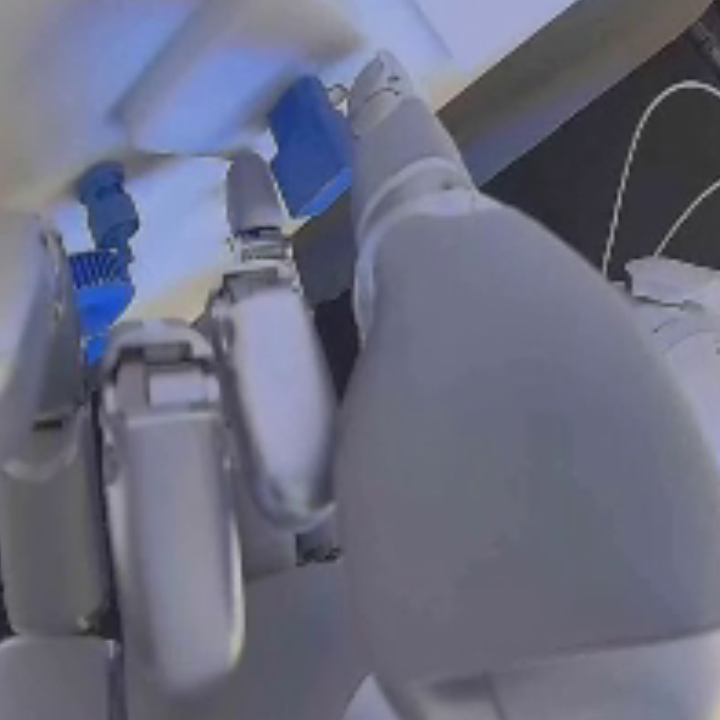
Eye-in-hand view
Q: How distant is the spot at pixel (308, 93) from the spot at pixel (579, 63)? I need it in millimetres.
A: roughly 286 mm
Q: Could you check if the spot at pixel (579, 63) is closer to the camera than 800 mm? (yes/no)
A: yes
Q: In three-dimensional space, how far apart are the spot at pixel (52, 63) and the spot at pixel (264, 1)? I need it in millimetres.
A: roughly 45 mm
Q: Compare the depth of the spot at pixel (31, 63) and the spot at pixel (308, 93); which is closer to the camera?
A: the spot at pixel (31, 63)
